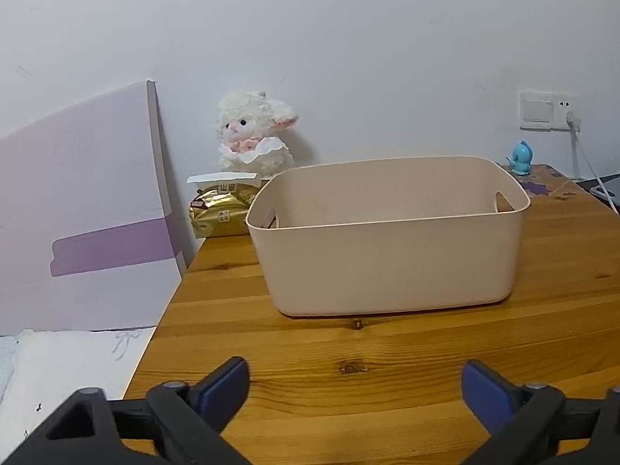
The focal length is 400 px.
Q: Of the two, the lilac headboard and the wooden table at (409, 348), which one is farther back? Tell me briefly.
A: The lilac headboard is further away.
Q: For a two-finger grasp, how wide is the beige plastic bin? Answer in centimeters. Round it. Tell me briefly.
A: 26 centimetres
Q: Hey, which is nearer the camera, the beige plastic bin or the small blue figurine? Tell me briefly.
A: It's the beige plastic bin.
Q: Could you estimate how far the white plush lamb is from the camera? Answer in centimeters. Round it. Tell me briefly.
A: About 68 centimetres.
